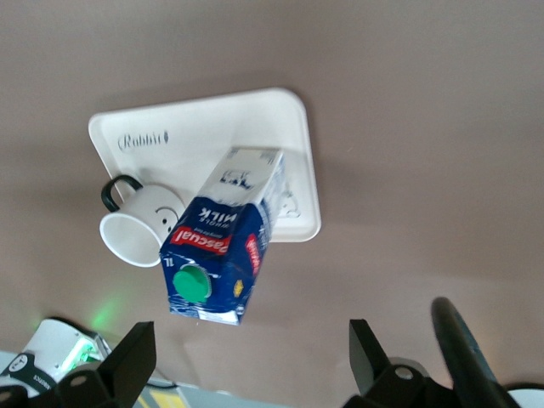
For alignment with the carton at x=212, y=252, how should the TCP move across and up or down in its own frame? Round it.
Left: 4 cm and up: 1 cm
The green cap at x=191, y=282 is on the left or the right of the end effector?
Left
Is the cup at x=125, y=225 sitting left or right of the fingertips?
Left
